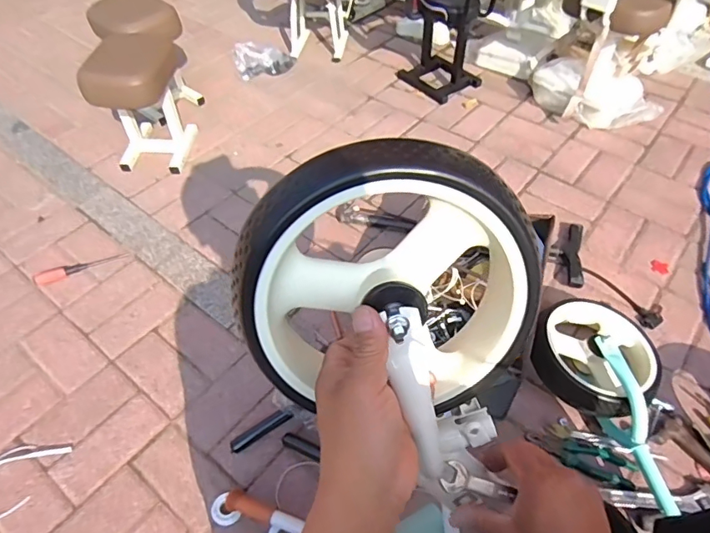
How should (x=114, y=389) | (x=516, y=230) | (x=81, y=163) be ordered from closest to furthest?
(x=516, y=230) < (x=114, y=389) < (x=81, y=163)

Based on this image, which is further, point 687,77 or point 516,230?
point 687,77

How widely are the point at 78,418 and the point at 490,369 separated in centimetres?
83.1

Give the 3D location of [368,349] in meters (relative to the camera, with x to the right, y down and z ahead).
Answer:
(0.009, 0.057, 0.338)

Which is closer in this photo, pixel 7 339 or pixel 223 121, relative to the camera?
pixel 7 339

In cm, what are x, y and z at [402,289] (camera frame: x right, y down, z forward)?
(3.5, 1.7, 36.4)

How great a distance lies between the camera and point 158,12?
1319 mm

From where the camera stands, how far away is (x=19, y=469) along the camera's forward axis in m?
0.857

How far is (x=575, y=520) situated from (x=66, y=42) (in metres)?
2.084

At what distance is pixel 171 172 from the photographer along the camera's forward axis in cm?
133.9

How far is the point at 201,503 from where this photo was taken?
2.746ft

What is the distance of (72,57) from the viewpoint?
1713mm

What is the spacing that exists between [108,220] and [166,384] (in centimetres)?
49.6

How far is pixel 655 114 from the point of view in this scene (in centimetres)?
137.3

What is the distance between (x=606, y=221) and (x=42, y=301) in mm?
1339

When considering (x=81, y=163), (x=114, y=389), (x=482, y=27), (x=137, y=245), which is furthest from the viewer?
(x=482, y=27)

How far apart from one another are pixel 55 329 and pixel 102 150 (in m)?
0.580

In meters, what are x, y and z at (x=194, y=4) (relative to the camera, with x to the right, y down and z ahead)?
(-0.640, -1.047, 1.981)

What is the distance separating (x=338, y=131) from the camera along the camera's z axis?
1.464 m

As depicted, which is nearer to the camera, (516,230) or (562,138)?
(516,230)

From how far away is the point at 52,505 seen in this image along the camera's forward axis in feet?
2.710

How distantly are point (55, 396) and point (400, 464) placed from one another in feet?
2.875

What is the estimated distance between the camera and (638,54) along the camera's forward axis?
146.1cm
